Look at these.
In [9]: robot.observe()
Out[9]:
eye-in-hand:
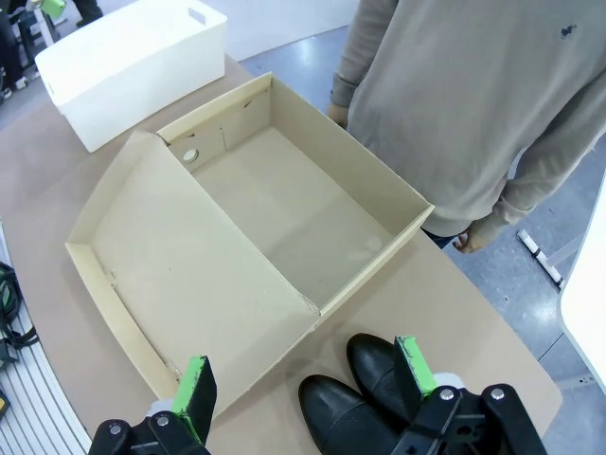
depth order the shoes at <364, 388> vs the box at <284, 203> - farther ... The box.
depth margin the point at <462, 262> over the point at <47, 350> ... 1128mm.
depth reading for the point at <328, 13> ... 2481mm.
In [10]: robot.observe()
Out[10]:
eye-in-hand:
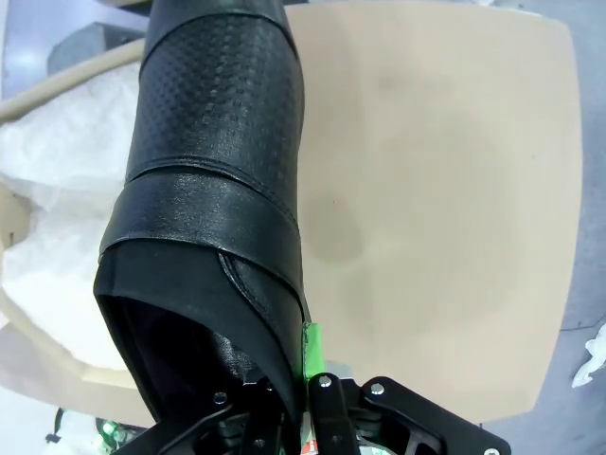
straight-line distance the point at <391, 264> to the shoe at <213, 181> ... 324mm.
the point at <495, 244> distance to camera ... 368mm.
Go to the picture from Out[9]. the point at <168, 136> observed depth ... 452mm.
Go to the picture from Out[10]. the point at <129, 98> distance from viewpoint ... 259mm.
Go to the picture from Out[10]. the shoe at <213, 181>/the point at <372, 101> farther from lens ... The point at <372, 101>.
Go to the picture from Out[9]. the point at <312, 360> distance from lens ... 442mm.
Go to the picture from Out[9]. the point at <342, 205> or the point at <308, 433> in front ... The point at <308, 433>.
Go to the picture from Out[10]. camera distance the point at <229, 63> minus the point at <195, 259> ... 22mm.
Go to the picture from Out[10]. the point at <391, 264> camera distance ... 387mm.
